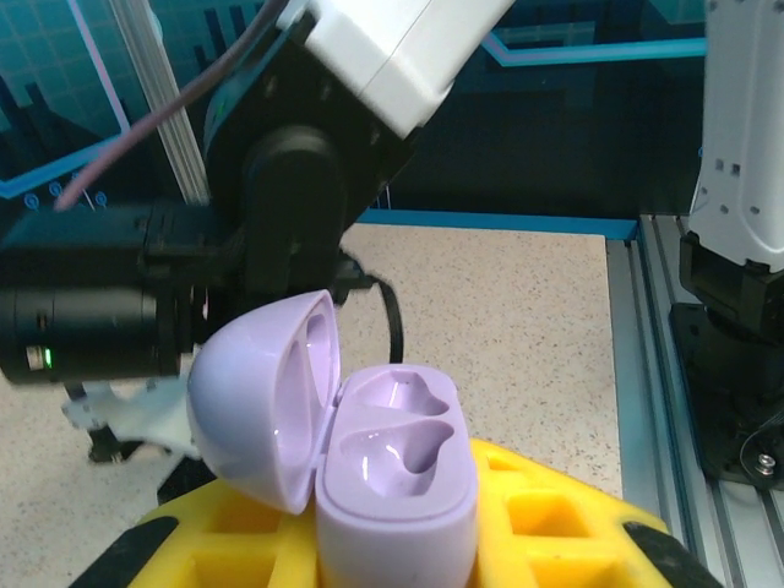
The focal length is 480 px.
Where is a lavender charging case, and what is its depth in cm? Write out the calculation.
Pixel: (380, 444)
Opposite edges: (231, 323), (472, 567)
Apparent size = sqrt((472 - 231)**2 + (567 - 323)**2) = 343 px
Real size ~ 4.2 cm
Depth = focal length * real size / apparent size = 480 * 4.2 / 343 = 5.9 cm
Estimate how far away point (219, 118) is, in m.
0.15
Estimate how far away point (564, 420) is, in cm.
38.5
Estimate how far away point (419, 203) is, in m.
0.75
